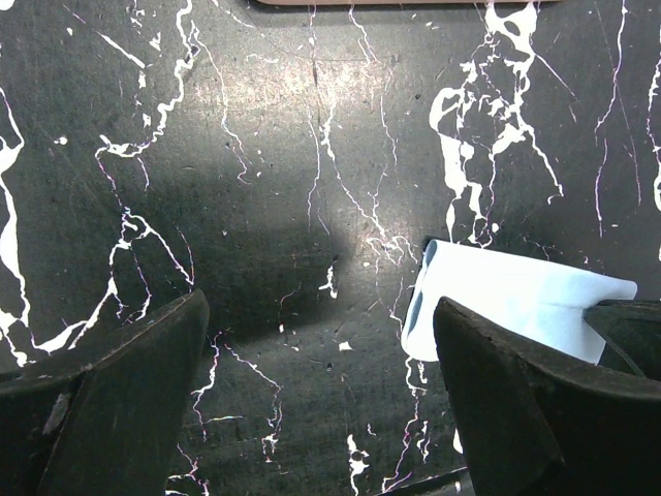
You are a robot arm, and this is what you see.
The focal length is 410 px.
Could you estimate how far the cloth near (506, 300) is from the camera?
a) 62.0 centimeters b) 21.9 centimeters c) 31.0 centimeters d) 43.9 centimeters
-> b) 21.9 centimeters
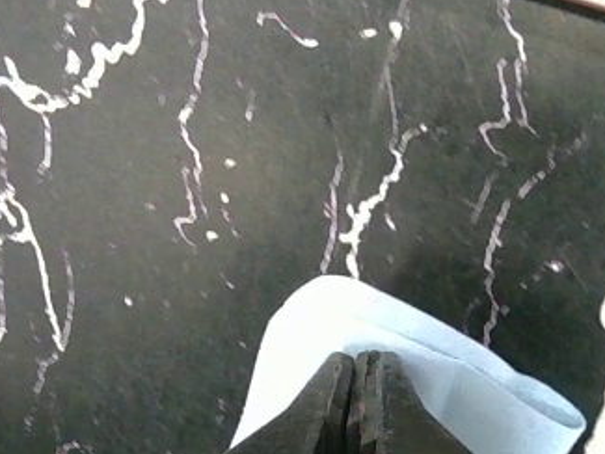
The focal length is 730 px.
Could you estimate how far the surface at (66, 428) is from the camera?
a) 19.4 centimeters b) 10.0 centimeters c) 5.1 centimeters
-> a) 19.4 centimeters
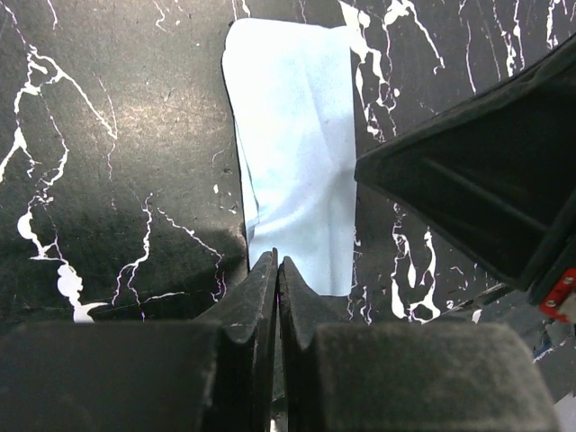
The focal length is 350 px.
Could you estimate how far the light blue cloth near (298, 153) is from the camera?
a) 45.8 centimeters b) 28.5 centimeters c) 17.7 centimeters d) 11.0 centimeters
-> c) 17.7 centimeters
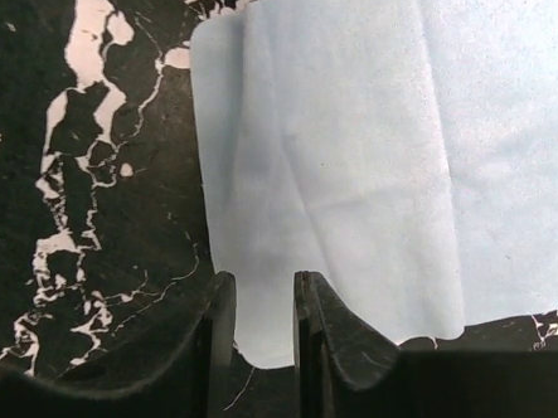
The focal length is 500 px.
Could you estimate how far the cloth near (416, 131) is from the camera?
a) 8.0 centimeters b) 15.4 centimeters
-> b) 15.4 centimeters
